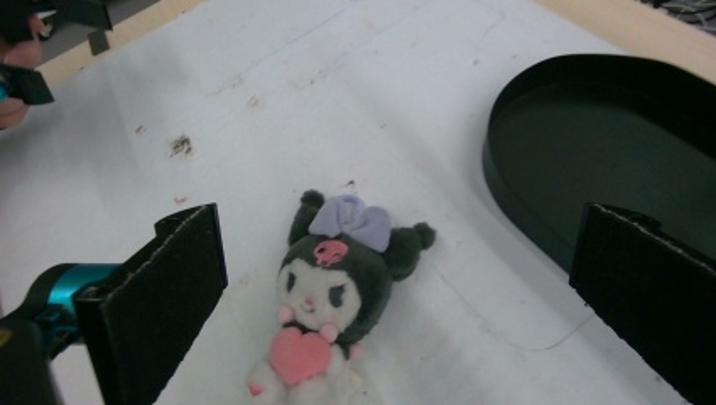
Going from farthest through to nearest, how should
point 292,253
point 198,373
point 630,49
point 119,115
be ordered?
point 119,115, point 630,49, point 198,373, point 292,253

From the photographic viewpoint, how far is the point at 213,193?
290 millimetres

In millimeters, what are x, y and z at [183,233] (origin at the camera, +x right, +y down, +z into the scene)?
(-35, 6, 74)

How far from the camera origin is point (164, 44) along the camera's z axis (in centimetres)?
39.0

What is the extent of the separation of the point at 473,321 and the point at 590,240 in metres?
0.152

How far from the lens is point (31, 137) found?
35.2 cm

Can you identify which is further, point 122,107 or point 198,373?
point 122,107

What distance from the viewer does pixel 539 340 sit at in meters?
0.210

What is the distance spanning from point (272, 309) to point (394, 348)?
82 mm

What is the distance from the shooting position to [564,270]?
0.731 feet

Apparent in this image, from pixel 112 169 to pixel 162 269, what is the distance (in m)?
0.310

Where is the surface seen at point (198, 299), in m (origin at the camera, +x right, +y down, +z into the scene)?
(-0.034, 0.021, 0.079)

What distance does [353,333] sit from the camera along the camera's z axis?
19.2 cm

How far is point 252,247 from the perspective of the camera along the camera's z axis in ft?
0.861

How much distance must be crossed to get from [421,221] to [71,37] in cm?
47.1

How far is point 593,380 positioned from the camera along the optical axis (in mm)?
198

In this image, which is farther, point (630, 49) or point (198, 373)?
point (630, 49)
